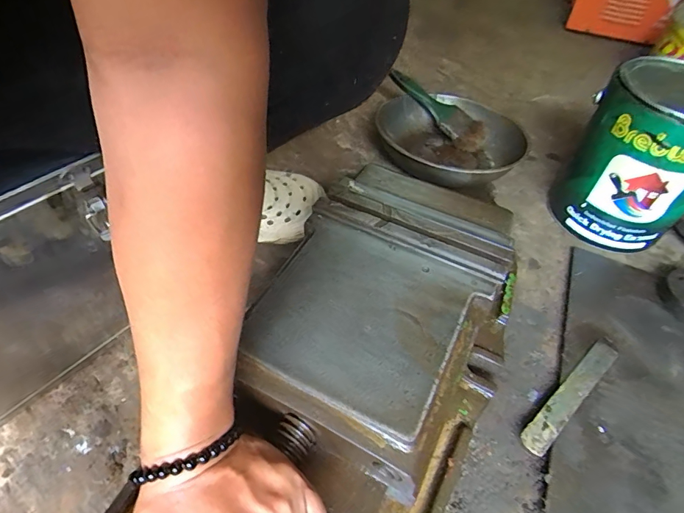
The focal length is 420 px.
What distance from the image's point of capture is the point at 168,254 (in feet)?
0.617

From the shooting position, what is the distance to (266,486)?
0.820 feet

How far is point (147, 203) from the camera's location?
182 mm

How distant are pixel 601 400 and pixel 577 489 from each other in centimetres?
10.2

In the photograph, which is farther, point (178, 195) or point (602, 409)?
point (602, 409)

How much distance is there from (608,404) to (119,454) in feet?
1.634

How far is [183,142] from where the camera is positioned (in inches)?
6.62

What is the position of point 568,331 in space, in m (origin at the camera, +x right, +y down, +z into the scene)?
(0.272, 0.090, 0.505)

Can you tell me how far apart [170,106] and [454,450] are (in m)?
0.371

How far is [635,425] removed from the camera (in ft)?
1.424

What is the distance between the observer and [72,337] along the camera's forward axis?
16.75 inches

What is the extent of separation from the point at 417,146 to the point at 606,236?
0.351 metres

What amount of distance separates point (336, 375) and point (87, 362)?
0.311 meters

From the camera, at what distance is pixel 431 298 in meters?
0.371

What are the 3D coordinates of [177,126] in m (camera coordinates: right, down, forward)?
(-0.065, -0.051, 0.166)

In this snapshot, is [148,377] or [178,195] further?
[148,377]

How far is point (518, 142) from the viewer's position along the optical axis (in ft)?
2.221

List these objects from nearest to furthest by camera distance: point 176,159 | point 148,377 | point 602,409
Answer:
point 176,159 → point 148,377 → point 602,409

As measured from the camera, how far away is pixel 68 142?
1.046 feet

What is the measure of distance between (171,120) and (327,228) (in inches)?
10.62

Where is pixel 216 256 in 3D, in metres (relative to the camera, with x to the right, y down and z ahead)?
(-0.059, 0.000, 0.199)

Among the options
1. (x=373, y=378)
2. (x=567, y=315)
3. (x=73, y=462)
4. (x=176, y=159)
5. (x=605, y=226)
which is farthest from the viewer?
(x=605, y=226)

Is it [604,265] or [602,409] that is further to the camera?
[604,265]
